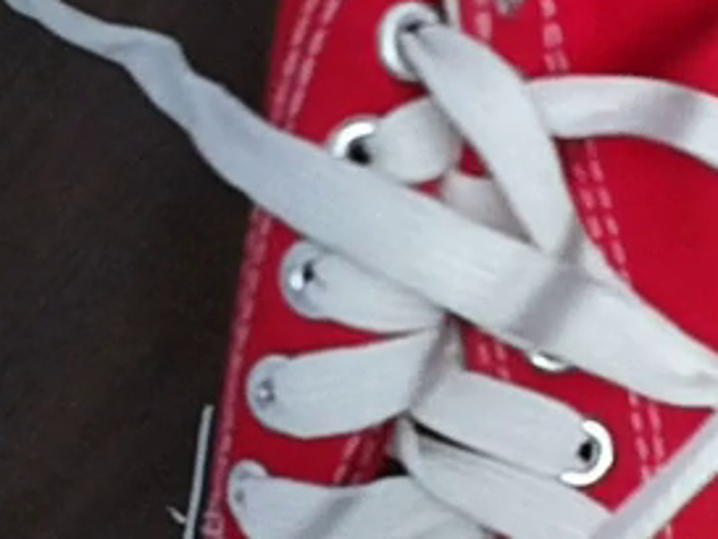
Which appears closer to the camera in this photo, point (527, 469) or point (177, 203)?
point (527, 469)

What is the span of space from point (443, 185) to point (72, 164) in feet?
0.32

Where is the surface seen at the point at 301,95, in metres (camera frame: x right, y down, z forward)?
(-0.007, -0.020, 0.103)

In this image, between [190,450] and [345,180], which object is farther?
[190,450]

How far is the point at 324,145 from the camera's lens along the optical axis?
0.340ft

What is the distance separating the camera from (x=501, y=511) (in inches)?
4.23

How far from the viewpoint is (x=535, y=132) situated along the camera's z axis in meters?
0.10

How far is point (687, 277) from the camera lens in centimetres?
11.3

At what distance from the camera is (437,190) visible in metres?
0.10

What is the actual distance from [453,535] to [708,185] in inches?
2.24

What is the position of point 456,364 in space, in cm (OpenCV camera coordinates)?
(1.2, 1.2, 11.1)

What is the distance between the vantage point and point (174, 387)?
16.7 centimetres

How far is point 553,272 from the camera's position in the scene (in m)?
0.10

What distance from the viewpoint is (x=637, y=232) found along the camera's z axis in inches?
4.45

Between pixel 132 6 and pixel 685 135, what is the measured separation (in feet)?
0.37

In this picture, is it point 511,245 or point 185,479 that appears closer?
point 511,245

